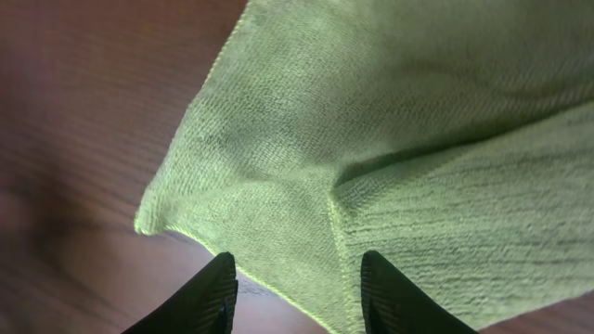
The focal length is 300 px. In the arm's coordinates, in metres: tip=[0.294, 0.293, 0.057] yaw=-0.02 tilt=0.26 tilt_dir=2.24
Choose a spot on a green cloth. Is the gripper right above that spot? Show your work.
Green cloth: at (372, 121)
Going straight down, the gripper lands at: (316, 202)
Gap right in the image ≈ 0.026 m
Gap up in the image ≈ 0.044 m
Image right, in the arm's axes = (cos(yaw), sin(yaw)) = (cos(-0.02), sin(-0.02)) = (1.000, -0.020)
Image up, in the arm's axes = (-sin(yaw), cos(yaw)) = (0.020, 1.000)
Move = gap right × image right + gap up × image up = 0.026 × (1.000, -0.020) + 0.044 × (0.020, 1.000) = (0.027, 0.043) m
Goal = tip + move = (0.294, 0.293) + (0.027, 0.043) = (0.321, 0.336) m
Distance to move = √(0.027² + 0.043²) = 0.051 m
Lined up (within 0.02 m)? 0.051 ≥ 0.02, so no
